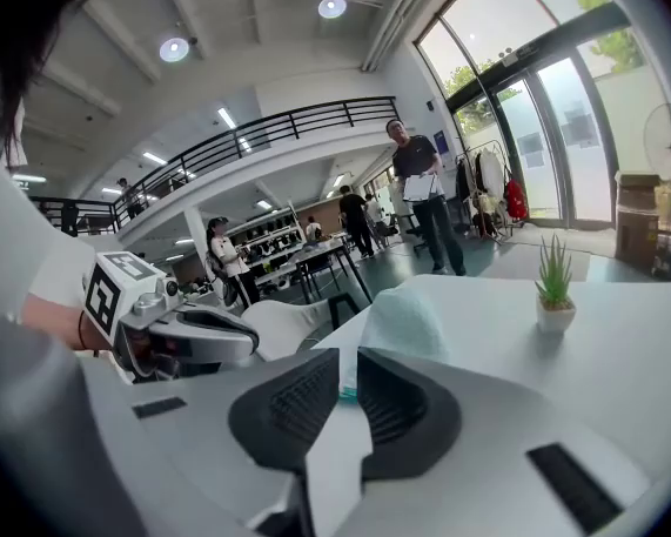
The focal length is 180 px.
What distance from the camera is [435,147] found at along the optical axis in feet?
9.59

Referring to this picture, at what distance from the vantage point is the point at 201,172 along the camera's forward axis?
3188 mm

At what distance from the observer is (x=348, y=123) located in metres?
3.34

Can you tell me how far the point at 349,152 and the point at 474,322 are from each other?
14.001 ft

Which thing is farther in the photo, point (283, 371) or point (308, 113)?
point (308, 113)

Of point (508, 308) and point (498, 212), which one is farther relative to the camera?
point (498, 212)

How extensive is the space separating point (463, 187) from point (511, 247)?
4.730 ft

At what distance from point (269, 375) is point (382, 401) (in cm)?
5.8

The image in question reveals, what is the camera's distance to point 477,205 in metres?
2.23

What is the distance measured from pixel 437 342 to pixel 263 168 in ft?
13.03

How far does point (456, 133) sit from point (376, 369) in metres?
4.29

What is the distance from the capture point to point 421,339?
20.9cm

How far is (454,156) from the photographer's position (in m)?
2.62

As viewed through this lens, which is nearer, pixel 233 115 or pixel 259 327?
pixel 259 327

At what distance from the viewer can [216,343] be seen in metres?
0.14

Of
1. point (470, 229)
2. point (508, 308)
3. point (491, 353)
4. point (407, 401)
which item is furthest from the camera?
point (470, 229)

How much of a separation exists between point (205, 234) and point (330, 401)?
14.401 ft

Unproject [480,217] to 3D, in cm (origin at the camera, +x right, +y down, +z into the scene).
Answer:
(235.8, -81.1, 229.1)

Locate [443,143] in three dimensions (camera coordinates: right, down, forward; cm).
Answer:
(215.2, -250.7, 269.8)

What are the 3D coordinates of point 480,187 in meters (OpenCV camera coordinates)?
(2.305, -1.288, 2.140)

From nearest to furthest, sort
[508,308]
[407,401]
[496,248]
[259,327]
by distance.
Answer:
[407,401] → [508,308] → [259,327] → [496,248]

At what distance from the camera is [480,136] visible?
7.082 feet

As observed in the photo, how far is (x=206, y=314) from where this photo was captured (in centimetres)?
18.4
